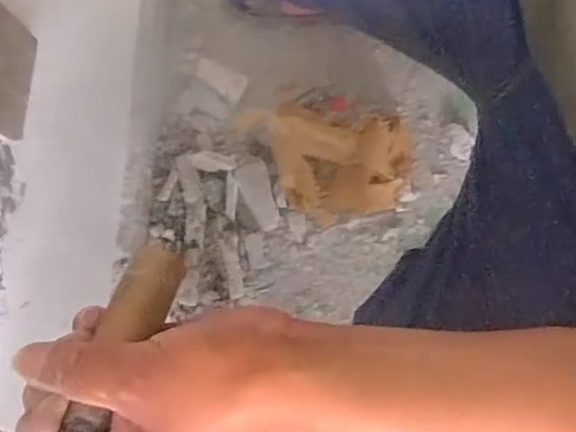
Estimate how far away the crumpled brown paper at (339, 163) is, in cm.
72.2
